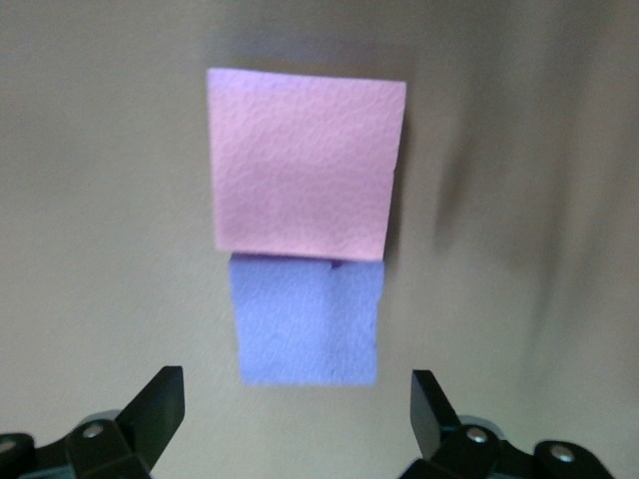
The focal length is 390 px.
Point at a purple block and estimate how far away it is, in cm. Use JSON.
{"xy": [308, 319], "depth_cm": 16.1}
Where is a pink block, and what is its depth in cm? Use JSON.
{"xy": [305, 165], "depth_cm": 12.5}
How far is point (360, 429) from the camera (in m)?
0.259
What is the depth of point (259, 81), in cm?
11.5
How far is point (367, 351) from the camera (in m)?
0.171
